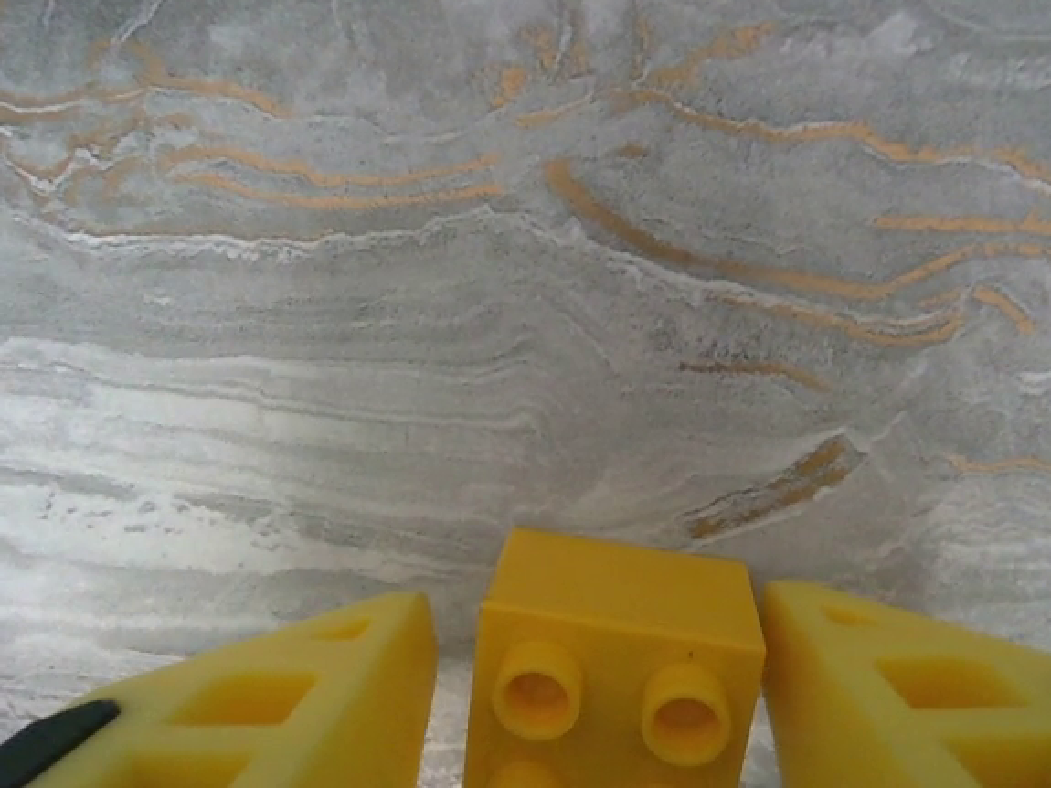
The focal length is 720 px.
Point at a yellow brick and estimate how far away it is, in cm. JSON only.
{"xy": [616, 651], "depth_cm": 7.8}
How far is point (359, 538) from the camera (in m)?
0.099
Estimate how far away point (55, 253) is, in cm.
9.4
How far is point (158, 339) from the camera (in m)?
0.095
